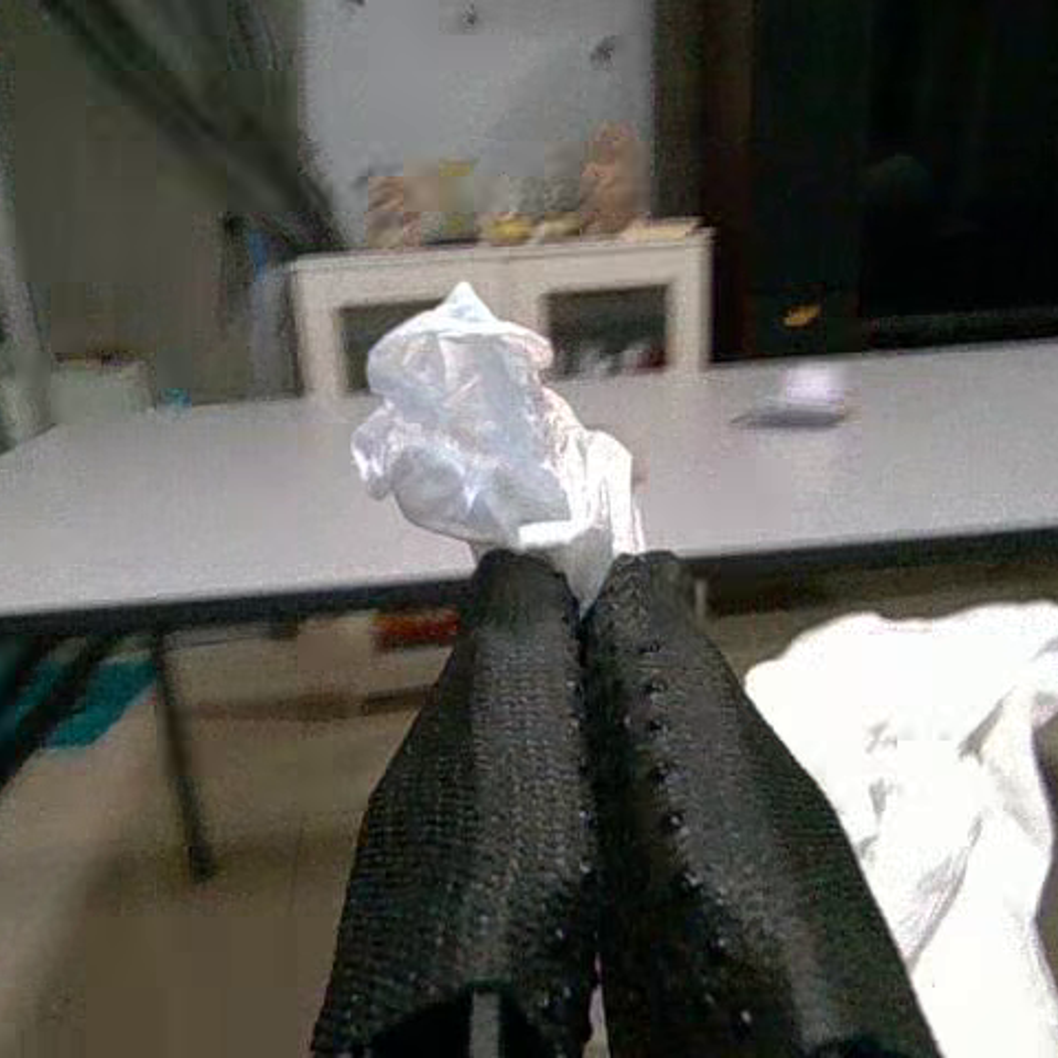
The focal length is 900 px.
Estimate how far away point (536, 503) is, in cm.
9.6
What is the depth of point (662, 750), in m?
0.064
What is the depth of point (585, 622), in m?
0.087
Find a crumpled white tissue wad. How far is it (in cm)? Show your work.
Pixel: (477, 435)
Endpoints: (370, 353), (643, 549)
Apparent size = √((643 - 370)² + (549 - 353)²) = 336 px
Actual size ≈ 4.0 cm
Distance from the camera = focal length · actual size / apparent size = 900 · 4.0 / 336 = 10.7 cm
